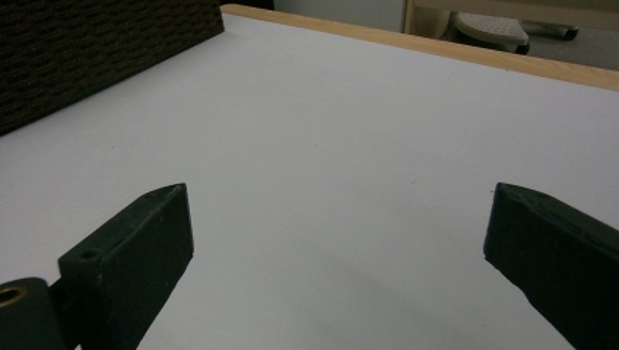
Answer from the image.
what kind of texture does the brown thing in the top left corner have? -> a woven, wicker-like texture
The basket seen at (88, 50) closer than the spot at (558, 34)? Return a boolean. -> true
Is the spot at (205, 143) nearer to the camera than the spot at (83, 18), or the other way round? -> the spot at (205, 143)
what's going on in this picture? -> a dark gripper is open over a mostly bare white tabletop with a wooden edge, and a dark brown woven object sits in the top left corner.
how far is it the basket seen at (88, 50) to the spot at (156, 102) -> 107 mm
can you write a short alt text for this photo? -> open gripper jaws above a white table, with a dark woven item at the upper left.
